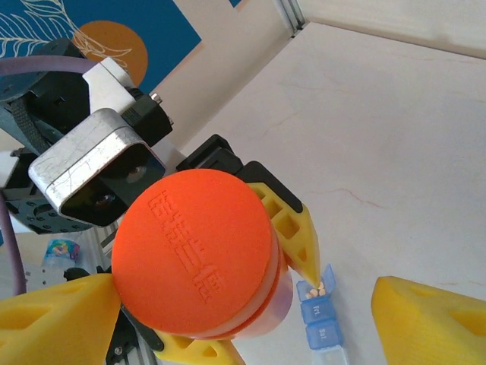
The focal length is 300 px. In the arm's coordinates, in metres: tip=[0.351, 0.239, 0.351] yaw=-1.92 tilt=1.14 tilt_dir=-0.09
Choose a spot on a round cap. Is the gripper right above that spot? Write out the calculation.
Round cap: at (191, 258)
Going straight down, the gripper lands at: (245, 289)
Gap right in the image ≈ -0.007 m
Gap up in the image ≈ 0.004 m
Image right, in the arm's axes = (cos(yaw), sin(yaw)) = (cos(-1.92), sin(-1.92)) = (-0.342, -0.940)
Image up, in the arm's axes = (-sin(yaw), cos(yaw)) = (0.940, -0.342)
Move = gap right × image right + gap up × image up = -0.007 × (-0.342, -0.940) + 0.004 × (0.940, -0.342) = (0.006, 0.005) m
Target = tip + move = (0.351, 0.239) + (0.006, 0.005) = (0.357, 0.244) m
Length of the move = √(0.006² + 0.005²) = 0.008 m
Lined up (within 0.02 m)? 0.008 < 0.02, so yes
